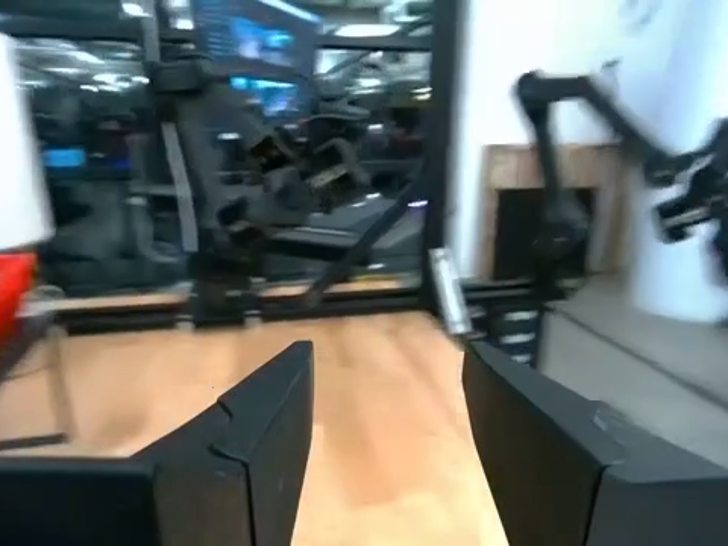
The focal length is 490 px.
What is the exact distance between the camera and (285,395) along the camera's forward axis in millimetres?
77

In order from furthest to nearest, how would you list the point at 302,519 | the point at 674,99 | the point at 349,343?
the point at 674,99, the point at 349,343, the point at 302,519

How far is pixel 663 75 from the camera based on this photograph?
2402mm

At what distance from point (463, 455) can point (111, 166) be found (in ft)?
7.75

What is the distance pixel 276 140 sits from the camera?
58.5 centimetres

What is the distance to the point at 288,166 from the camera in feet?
1.88

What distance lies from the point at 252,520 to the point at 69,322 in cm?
88.4

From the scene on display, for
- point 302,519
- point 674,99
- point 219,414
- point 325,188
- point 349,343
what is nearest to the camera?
point 219,414

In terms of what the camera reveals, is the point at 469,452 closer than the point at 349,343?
Yes

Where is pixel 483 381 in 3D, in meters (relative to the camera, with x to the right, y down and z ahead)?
(0.023, 0.021, 0.095)

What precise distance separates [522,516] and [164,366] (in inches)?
27.41

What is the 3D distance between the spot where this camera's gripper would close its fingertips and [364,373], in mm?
577

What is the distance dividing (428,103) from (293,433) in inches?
31.86

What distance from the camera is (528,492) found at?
0.255 feet

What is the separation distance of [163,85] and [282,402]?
0.74m

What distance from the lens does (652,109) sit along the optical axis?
2.44m

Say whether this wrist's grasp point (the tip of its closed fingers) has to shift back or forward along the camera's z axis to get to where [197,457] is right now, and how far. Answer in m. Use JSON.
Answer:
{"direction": "back", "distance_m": 0.052}

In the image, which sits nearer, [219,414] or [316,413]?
[219,414]

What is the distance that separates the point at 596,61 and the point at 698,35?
0.44 metres

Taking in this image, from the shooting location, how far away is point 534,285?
0.98 metres

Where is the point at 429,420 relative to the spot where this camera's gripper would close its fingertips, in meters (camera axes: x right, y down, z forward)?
(0.071, 0.150, 0.458)

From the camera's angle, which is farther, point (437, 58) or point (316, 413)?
point (437, 58)

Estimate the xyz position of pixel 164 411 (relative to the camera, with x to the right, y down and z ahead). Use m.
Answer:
(-0.243, 0.169, 0.581)

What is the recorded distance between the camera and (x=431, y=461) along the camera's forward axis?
497mm

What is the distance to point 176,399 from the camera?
608 millimetres

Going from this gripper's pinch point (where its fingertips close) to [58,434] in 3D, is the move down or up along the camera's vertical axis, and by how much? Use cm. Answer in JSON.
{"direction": "down", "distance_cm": 16.3}

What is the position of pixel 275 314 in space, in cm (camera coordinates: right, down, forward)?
(-15.7, 7.4, 86.0)
